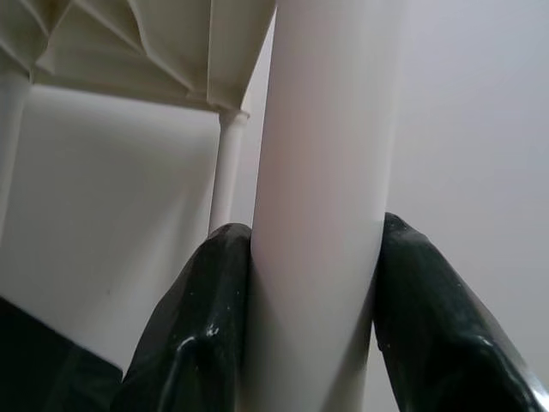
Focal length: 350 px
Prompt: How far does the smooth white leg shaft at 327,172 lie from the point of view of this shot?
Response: 0.071 m.

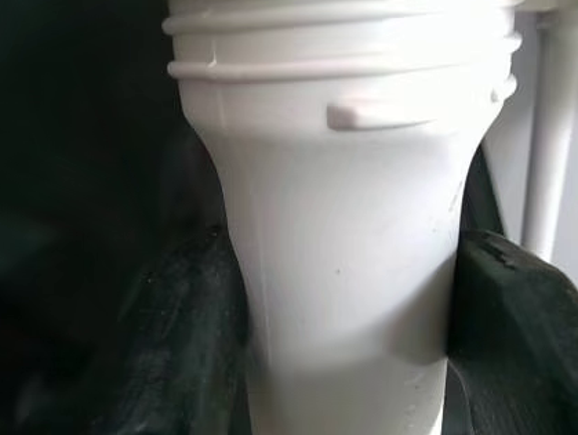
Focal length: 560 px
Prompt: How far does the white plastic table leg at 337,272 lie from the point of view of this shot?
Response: 0.077 m.

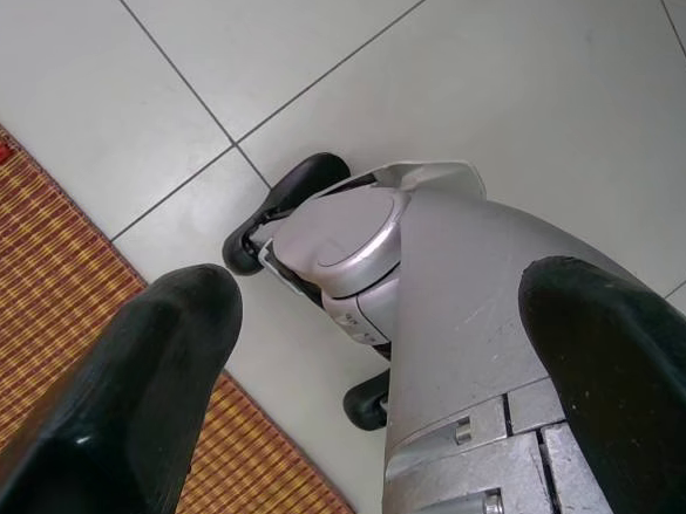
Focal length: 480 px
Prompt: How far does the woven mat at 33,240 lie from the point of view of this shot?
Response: 0.576 m.

